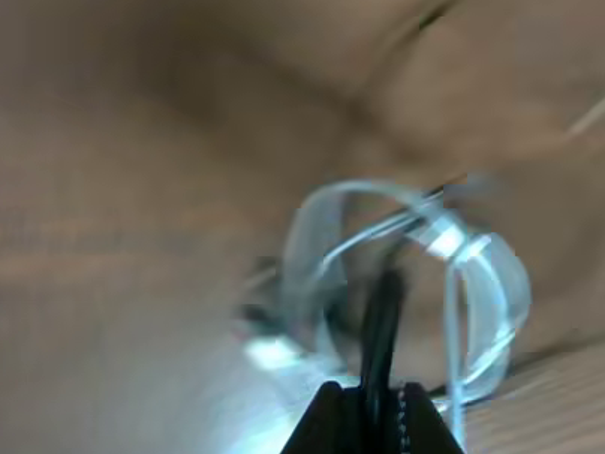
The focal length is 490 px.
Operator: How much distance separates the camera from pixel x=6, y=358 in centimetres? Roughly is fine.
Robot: The distance between the lens and pixel x=6, y=358 is 23 centimeters.
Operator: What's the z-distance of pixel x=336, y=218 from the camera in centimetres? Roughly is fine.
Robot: The estimated depth of pixel x=336, y=218 from the camera is 25 centimeters.
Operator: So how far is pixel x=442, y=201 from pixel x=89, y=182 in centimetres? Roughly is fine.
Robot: Between pixel x=442, y=201 and pixel x=89, y=182, the distance is 17 centimeters.
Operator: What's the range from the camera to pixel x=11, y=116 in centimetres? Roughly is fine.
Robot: Pixel x=11, y=116 is at a depth of 23 centimeters.
